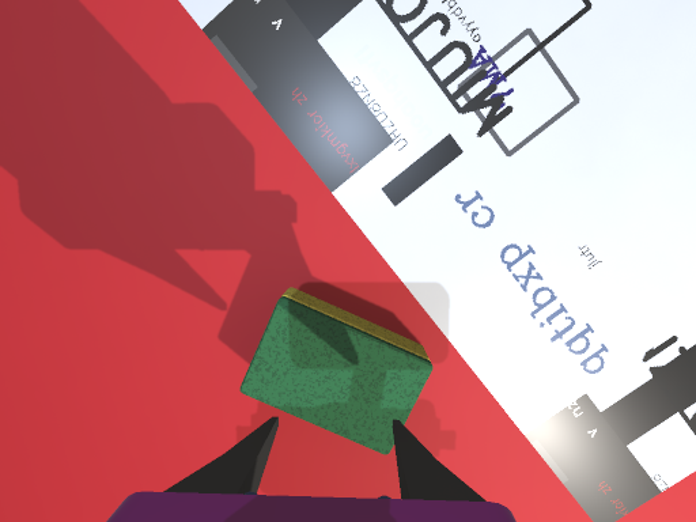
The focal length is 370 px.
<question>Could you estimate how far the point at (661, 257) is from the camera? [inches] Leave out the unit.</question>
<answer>8.1</answer>
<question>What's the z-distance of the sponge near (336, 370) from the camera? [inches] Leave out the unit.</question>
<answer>7.4</answer>
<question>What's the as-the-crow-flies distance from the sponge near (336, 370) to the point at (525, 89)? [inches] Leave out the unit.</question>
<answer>7.0</answer>
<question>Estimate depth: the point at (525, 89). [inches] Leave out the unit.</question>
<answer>7.7</answer>
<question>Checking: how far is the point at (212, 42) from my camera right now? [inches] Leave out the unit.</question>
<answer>7.7</answer>
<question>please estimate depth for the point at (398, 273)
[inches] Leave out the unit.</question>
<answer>8.3</answer>
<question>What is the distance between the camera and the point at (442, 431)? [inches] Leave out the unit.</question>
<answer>8.8</answer>
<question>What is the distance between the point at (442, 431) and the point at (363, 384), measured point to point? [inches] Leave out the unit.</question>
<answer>2.8</answer>
